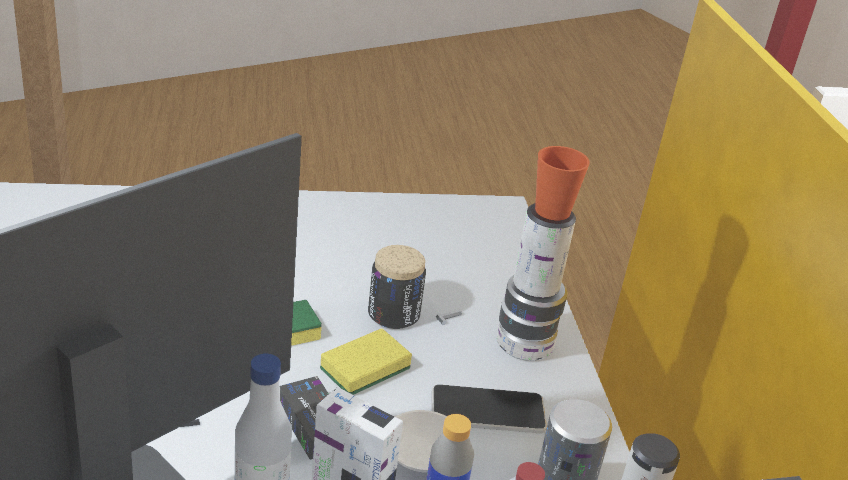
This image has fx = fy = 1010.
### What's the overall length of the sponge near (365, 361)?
about 11cm

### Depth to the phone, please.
about 133cm

